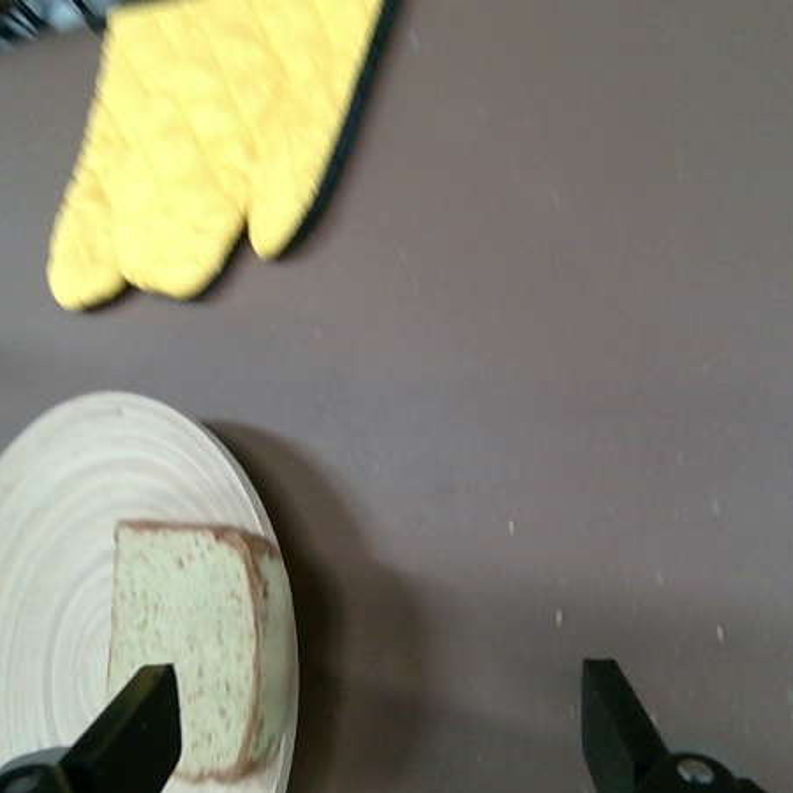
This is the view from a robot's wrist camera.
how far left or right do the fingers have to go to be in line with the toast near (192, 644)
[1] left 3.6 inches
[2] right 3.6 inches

[1]

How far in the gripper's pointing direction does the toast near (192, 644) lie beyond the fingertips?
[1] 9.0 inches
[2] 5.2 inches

[2]

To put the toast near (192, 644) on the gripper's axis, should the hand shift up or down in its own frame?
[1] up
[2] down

[2]

